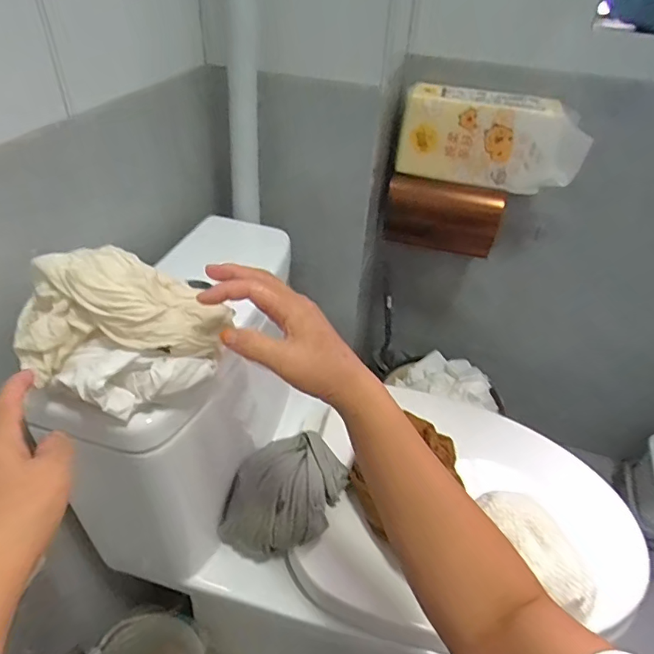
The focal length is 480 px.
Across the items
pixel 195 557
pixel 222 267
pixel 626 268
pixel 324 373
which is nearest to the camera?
pixel 324 373

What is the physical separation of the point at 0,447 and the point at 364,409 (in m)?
0.23

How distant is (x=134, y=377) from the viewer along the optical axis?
402 mm

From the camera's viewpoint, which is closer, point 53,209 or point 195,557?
point 53,209

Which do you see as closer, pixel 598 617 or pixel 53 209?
pixel 53 209

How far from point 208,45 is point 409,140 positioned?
0.35 m

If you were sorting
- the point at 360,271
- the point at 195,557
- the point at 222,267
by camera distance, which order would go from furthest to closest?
1. the point at 360,271
2. the point at 195,557
3. the point at 222,267

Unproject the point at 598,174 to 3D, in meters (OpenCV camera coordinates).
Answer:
(0.515, -0.289, 0.902)

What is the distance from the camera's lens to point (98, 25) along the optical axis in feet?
2.11

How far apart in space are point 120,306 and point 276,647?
768mm

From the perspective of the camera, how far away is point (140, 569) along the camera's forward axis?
0.61m

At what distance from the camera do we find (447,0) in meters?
0.98

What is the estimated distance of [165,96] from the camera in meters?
0.64

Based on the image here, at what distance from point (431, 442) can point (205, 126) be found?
1.824 ft

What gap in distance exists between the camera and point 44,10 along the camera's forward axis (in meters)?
0.63

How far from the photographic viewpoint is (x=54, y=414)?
41.8cm

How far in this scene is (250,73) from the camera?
0.61 m

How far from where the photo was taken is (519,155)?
787mm

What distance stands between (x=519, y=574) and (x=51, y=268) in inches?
16.43

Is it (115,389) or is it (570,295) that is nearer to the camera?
(115,389)

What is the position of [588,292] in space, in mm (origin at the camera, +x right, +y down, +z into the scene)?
(551, -72, 1003)

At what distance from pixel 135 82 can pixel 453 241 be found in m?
0.59

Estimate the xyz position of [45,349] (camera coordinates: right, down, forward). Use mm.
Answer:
(-226, 18, 383)
